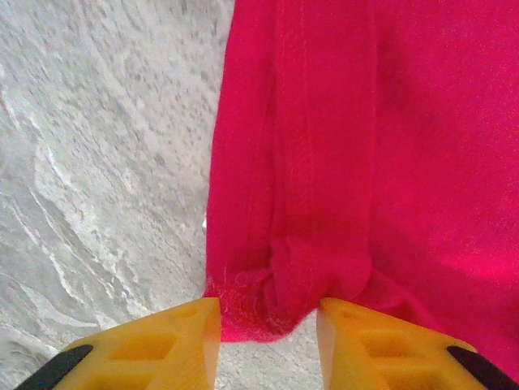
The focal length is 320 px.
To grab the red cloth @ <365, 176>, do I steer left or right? right
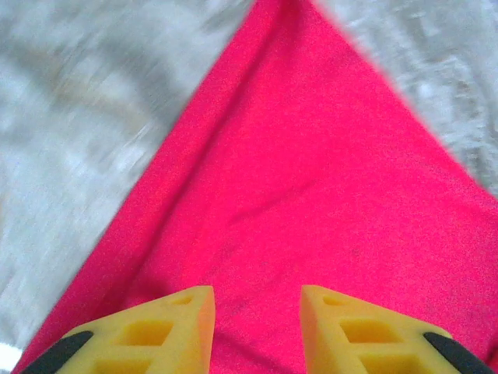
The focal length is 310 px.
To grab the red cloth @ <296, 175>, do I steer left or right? right
